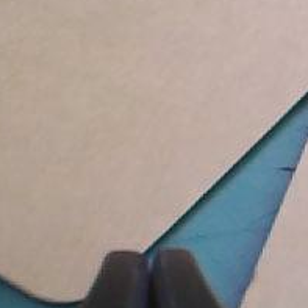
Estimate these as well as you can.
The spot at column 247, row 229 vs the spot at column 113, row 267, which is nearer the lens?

the spot at column 113, row 267

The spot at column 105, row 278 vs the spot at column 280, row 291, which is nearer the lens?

the spot at column 105, row 278

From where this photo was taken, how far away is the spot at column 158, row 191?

21.5cm

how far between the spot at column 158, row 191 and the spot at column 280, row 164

3.5cm

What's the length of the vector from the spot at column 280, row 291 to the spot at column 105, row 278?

10.2cm

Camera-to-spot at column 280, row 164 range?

21.9cm

